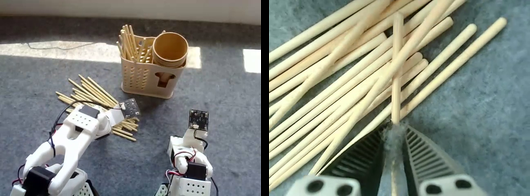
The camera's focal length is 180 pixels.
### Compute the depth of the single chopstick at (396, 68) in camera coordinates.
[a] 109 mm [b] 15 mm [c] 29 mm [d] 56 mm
a

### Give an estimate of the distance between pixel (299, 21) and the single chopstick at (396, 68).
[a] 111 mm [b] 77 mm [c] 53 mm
b

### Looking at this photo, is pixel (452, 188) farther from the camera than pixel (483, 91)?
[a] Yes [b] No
b

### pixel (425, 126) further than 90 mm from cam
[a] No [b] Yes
b

